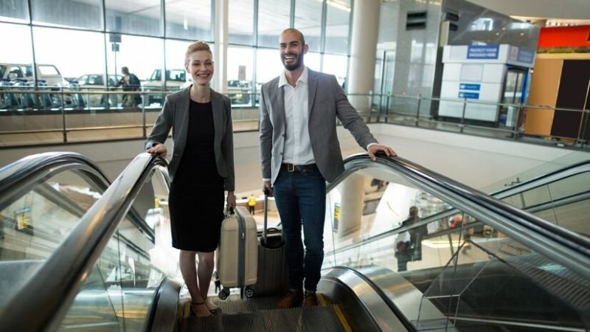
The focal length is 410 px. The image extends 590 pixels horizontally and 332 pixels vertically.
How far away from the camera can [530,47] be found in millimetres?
17484

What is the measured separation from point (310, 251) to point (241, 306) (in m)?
0.72

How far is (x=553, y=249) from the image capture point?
127 cm

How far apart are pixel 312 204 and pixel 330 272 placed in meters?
1.03

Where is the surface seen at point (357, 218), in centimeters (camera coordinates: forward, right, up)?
(1224, 185, -157)

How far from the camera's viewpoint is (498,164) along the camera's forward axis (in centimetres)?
1069

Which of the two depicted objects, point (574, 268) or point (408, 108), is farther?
point (408, 108)

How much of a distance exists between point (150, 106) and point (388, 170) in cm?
735

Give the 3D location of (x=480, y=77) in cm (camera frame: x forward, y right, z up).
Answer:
(1240, 558, 268)

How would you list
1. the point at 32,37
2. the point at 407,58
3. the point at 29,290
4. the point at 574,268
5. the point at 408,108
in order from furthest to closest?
the point at 407,58 > the point at 408,108 > the point at 32,37 > the point at 574,268 > the point at 29,290

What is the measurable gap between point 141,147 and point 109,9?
5.71m

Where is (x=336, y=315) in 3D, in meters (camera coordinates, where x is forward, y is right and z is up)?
(2.77, 0.28, -1.00)

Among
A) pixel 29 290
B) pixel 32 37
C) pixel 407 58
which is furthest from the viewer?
pixel 407 58

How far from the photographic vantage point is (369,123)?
13227mm

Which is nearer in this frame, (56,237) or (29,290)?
(29,290)

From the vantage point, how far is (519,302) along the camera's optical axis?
185cm

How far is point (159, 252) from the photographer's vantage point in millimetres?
5211

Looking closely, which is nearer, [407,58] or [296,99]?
[296,99]

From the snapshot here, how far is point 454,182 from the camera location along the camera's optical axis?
195 cm

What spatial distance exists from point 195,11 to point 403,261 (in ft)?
40.2

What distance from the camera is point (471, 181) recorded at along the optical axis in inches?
457

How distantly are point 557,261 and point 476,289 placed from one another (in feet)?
2.85

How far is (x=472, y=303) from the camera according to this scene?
2.05 metres
